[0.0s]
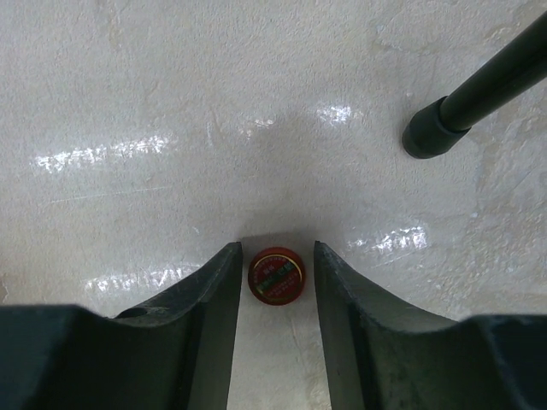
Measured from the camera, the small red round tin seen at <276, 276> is 14.7 centimetres away.
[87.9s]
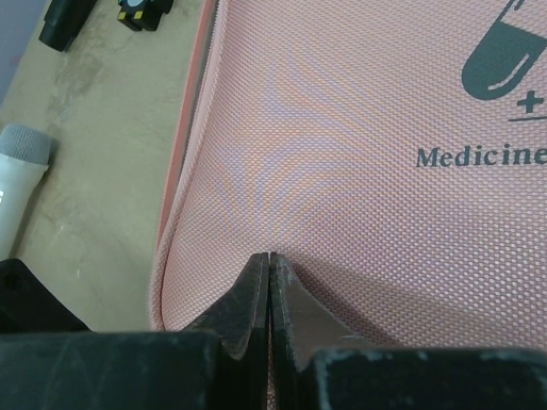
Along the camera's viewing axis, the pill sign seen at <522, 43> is 12.1 centimetres out.
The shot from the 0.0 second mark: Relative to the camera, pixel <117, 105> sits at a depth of 14.1 centimetres.
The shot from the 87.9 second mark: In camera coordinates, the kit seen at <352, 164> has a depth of 13.8 centimetres.
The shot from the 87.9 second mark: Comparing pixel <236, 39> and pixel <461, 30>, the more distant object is pixel <236, 39>.
